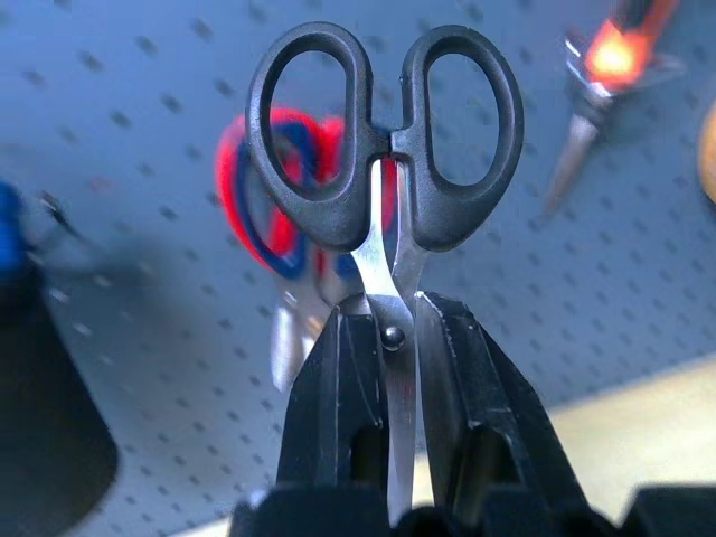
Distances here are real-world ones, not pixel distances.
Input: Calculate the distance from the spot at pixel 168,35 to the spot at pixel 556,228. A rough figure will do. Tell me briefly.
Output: approx 9 in
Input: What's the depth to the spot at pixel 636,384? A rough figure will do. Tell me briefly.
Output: It's 14 in away.
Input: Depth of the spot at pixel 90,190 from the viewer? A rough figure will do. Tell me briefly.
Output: I'd say 9 in.
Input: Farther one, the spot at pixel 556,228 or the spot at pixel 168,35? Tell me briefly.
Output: My answer is the spot at pixel 556,228.
